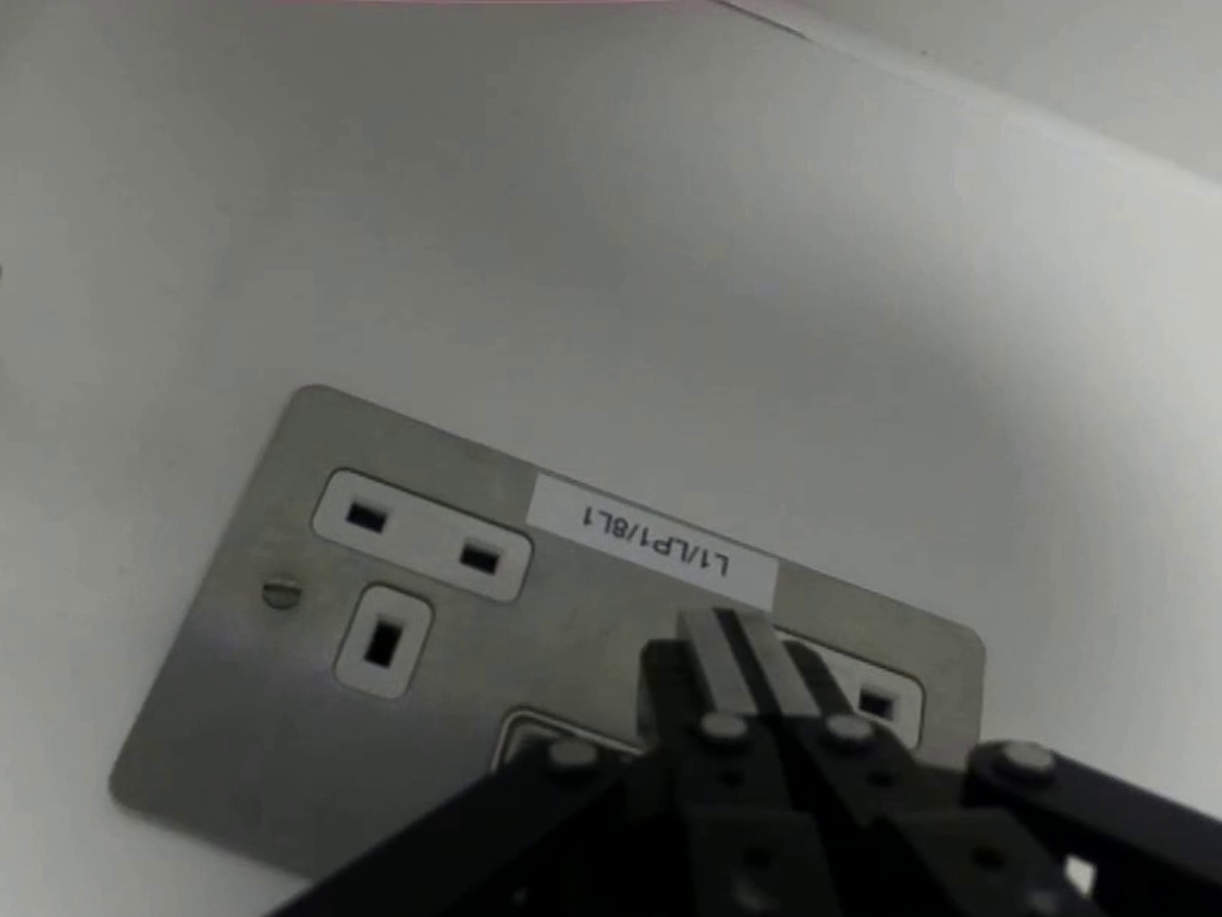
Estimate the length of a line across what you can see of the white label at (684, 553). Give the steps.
True size ≈ 5.1 cm
Edge pixels: (533, 498), (775, 586)
Apparent size = √((775 − 533)² + (586 − 498)²) = 258 px
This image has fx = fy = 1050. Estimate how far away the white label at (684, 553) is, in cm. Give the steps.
Distance from the camera = focal length × true size ÷ apparent size = 1050 × 5.1 ÷ 258 = 20.8 cm
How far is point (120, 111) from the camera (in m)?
0.222
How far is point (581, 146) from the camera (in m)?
0.247
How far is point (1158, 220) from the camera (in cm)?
28.4
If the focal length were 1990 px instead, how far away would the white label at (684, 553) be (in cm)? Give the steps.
Distance from the camera = focal length × true size ÷ apparent size = 1990 × 5.1 ÷ 258 = 39.3 cm
